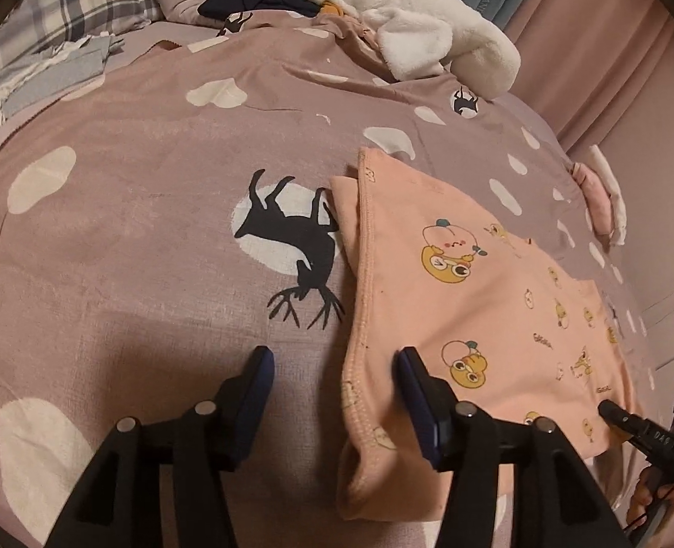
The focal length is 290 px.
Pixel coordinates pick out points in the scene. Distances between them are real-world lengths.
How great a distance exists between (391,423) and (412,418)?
1.0 centimetres

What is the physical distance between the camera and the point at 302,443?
9.1 cm

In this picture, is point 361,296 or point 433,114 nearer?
point 361,296

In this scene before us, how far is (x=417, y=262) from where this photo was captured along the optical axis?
0.151 meters

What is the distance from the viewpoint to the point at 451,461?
60mm

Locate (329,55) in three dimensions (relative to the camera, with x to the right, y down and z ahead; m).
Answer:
(-0.013, -0.375, 0.382)

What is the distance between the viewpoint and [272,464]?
82 millimetres

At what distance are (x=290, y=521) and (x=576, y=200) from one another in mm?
814

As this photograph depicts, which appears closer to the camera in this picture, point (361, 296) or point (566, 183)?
point (361, 296)

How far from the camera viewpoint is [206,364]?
0.311ft

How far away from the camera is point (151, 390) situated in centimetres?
8.1

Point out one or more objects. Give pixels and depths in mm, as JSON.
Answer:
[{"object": "bed", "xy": [129, 257], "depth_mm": 105}, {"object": "peach garment", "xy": [476, 303], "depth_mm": 143}]

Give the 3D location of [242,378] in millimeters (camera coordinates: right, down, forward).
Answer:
(-32, 35, 87)

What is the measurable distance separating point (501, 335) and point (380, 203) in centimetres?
10.5

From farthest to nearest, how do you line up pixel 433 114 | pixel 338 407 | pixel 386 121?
pixel 433 114, pixel 386 121, pixel 338 407

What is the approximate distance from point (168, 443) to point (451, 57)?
71.9 cm

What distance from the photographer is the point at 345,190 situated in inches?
6.73

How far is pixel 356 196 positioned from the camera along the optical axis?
17.0cm
